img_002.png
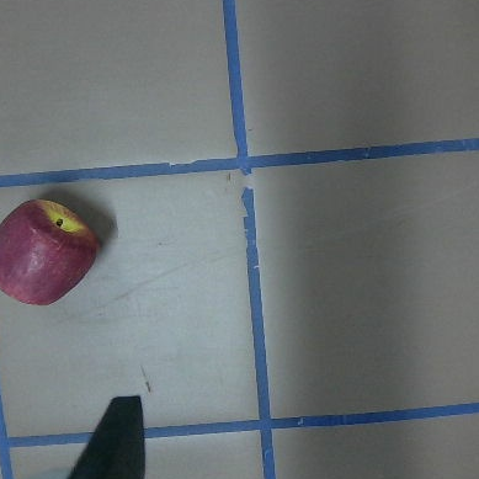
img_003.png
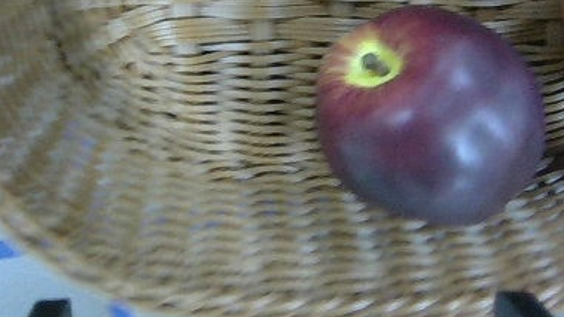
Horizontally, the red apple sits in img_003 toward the right.
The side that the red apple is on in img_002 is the left.
